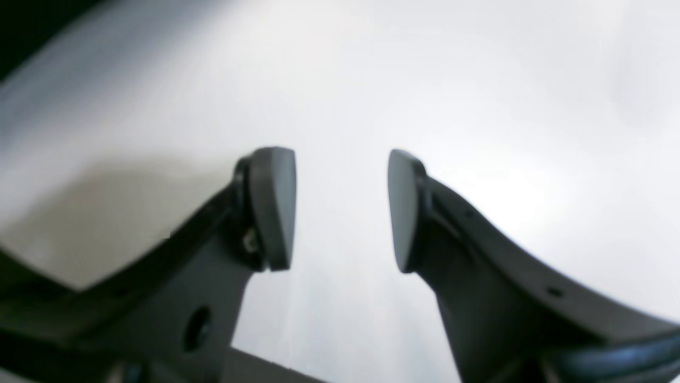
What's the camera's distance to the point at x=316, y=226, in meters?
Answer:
0.164 m
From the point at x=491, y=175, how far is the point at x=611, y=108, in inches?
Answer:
4.4 in
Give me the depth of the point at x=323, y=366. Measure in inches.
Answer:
6.4 in
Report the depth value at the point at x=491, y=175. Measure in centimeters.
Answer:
18.5 cm
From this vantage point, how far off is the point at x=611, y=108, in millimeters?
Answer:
206 mm
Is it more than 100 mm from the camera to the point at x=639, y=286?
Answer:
Yes
